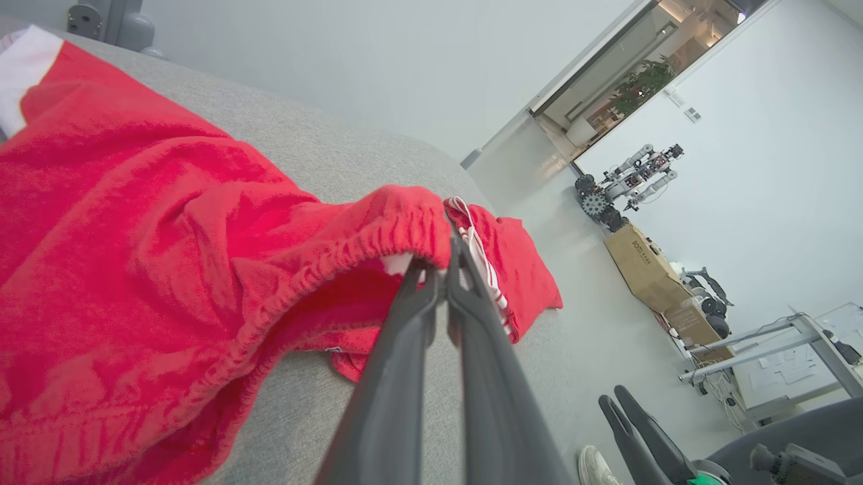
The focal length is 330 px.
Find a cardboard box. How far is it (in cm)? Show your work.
Location: (657, 288)
Endpoints: (617, 232), (672, 307)
Size in the image = √((672 − 617)² + (307 − 232)²) = 93 px
Physical size ≈ 66.0 cm
Depth = focal length × physical size / size in the image = 330 × 66.0 / 93 = 234.2 cm
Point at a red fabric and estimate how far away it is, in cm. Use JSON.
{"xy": [184, 268], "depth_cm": 14.7}
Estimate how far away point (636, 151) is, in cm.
312.3
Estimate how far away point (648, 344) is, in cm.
202.9
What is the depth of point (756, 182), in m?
2.644
